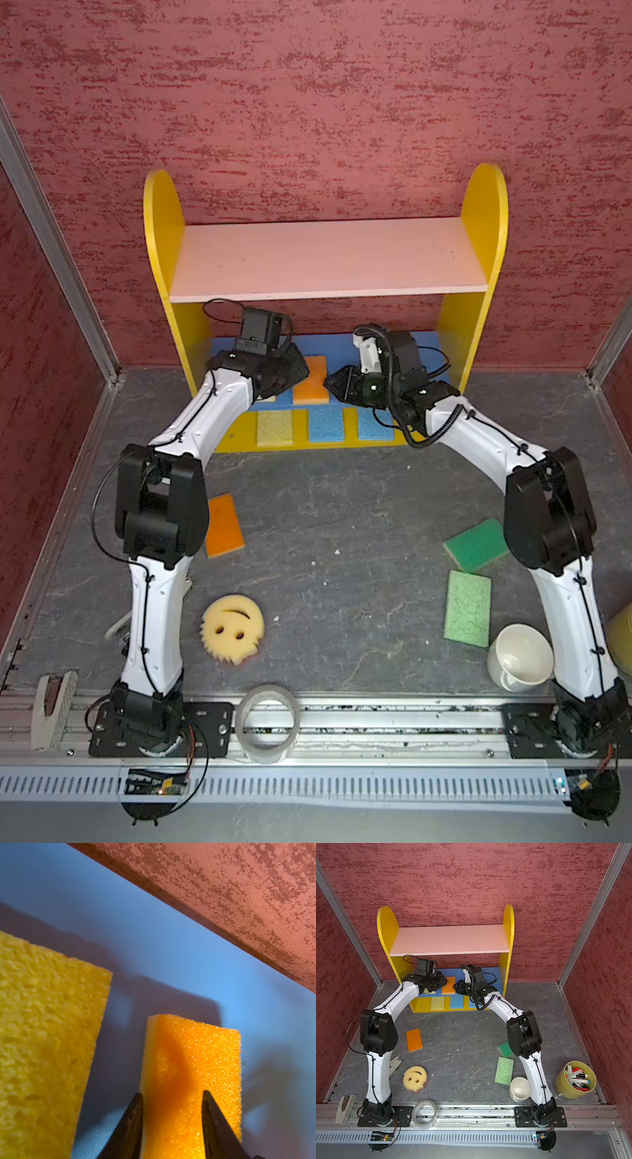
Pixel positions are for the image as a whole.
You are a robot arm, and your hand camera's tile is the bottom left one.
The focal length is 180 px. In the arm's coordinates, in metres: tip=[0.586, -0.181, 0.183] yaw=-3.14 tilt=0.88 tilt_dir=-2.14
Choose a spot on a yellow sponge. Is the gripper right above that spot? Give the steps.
Yellow sponge: at (3, 1021)
Spot straight below the gripper: (173, 1100)
Gap right in the image ≈ -0.074 m
Gap up in the image ≈ 0.035 m
Image right, in the arm's axes = (cos(yaw), sin(yaw)) = (cos(-3.14), sin(-3.14)) = (-1.000, -0.002)
Image up, in the arm's axes = (-sin(yaw), cos(yaw)) = (0.002, -1.000)
Move = gap right * image right + gap up * image up = -0.074 * (-1.000, -0.002) + 0.035 * (0.002, -1.000) = (0.074, -0.035) m
Goal = tip + move = (0.586, -0.181) + (0.074, -0.035) = (0.660, -0.216) m
Distance to move = sqrt(0.074^2 + (-0.035)^2) = 0.082 m
Lined up (within 0.02 m)? 0.082 >= 0.02, so no
